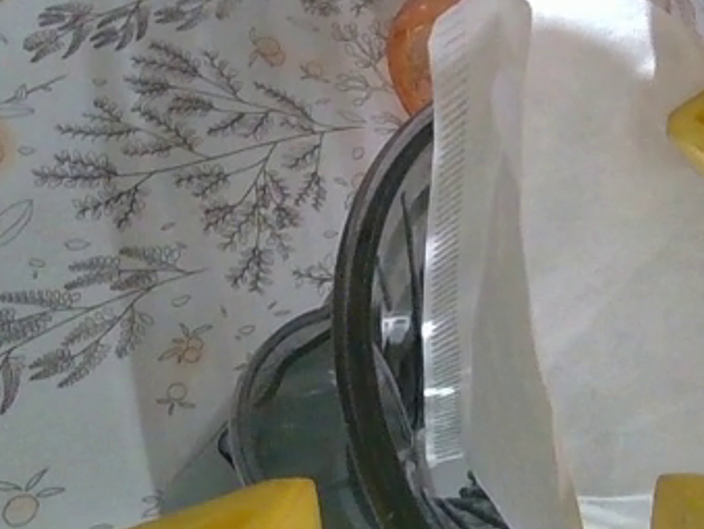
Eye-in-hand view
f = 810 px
Prompt: the depth at the point at (256, 92)? A rough figure will do.
Response: about 324 millimeters

Prompt: what depth is the point at (287, 50) at
A rough figure will do.
Response: about 337 millimeters

Prompt: Say the depth of the point at (19, 411). A rough figure will do.
Response: about 251 millimeters

Prompt: Compute the depth of the point at (119, 498) in camera coordinates. A rough figure will do.
Response: about 250 millimeters

Prompt: I'd like the distance from the camera to the point at (214, 310). A rough figure will do.
Response: about 283 millimeters

Prompt: Depth to the point at (391, 214), please. A rough figure will do.
Response: about 114 millimeters

Prompt: From the camera, how far is the point at (21, 330)? A rough figure will do.
Response: about 260 millimeters

